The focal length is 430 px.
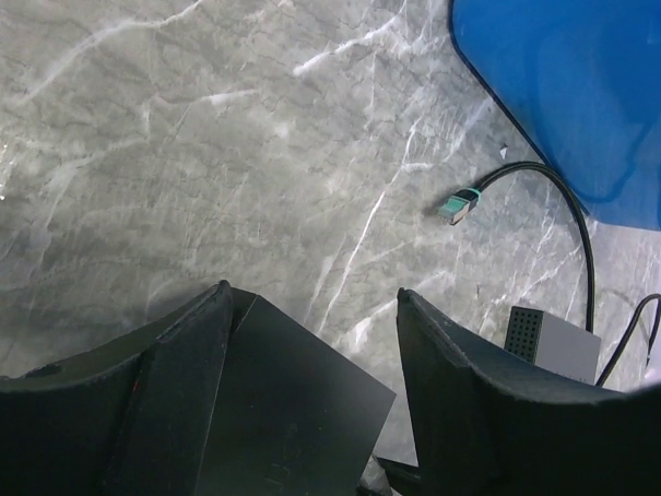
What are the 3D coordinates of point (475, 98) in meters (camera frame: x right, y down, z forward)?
(0.099, -0.101, 0.288)

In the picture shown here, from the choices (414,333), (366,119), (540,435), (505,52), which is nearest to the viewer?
(540,435)

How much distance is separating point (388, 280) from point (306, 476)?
0.353 ft

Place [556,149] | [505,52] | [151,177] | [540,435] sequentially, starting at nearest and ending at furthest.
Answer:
[540,435], [151,177], [505,52], [556,149]

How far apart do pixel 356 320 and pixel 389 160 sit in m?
0.088

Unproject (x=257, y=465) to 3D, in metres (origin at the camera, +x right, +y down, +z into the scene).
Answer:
(-0.027, 0.079, 0.155)

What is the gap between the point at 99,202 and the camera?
13.7cm

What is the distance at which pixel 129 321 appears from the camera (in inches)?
5.74

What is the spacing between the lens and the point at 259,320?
152 millimetres

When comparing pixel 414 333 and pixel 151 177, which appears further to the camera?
pixel 151 177

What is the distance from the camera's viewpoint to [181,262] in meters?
0.157

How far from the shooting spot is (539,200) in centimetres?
36.8

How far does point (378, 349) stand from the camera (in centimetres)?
23.5

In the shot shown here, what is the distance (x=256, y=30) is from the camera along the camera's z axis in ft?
0.562

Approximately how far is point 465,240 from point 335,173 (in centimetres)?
12.6

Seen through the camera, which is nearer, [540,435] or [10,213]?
[540,435]

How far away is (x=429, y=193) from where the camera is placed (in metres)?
0.259

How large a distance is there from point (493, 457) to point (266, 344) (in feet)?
0.342

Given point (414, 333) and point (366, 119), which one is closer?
point (414, 333)

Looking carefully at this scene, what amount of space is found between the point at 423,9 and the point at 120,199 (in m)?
0.201

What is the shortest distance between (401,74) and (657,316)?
2.234 feet

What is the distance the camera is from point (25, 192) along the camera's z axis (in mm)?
124

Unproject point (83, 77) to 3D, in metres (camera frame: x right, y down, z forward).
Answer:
(-0.077, -0.053, 0.132)
